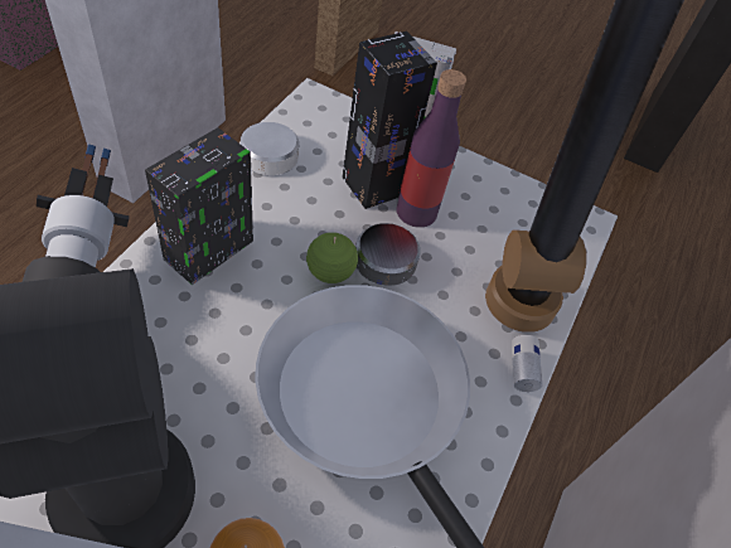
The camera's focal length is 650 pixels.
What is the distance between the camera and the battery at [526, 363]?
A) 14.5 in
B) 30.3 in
B

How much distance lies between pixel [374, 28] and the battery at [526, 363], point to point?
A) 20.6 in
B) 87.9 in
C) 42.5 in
B

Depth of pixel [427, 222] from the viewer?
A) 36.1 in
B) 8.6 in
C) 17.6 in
A

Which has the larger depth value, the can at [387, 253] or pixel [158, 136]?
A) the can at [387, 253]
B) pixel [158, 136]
B

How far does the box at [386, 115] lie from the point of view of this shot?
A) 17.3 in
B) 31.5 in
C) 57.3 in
B

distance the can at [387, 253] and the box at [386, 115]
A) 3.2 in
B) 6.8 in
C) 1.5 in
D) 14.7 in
B

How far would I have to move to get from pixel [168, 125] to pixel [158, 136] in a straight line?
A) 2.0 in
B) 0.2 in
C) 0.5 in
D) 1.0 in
A

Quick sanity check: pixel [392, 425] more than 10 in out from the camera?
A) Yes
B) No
A

